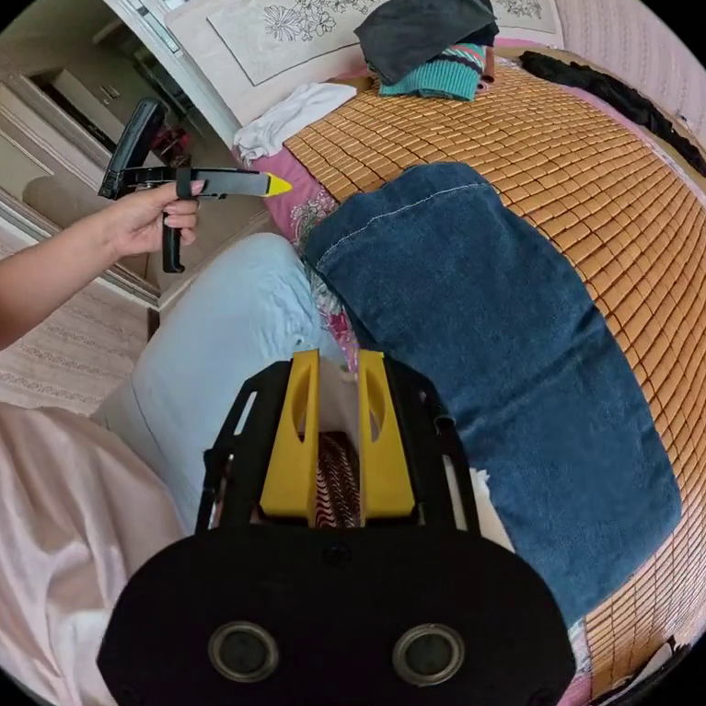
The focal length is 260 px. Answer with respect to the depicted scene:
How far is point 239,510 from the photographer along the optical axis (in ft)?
0.181

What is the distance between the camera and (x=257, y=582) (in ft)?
0.122

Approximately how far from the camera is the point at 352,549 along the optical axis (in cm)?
4.5

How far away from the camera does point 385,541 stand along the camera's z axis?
4.6 cm

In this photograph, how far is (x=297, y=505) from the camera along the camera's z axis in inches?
2.31

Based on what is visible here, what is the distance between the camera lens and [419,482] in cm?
6.4

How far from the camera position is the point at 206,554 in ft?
0.131

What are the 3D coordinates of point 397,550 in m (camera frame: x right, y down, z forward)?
(0.010, 0.041, 0.044)

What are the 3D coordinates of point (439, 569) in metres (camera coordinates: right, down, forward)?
(0.018, 0.044, 0.041)

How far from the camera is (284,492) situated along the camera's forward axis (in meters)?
0.061

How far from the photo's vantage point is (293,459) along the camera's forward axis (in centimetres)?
7.0

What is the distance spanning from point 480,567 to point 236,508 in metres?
0.060

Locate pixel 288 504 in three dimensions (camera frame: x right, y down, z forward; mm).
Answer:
(-16, 39, 59)
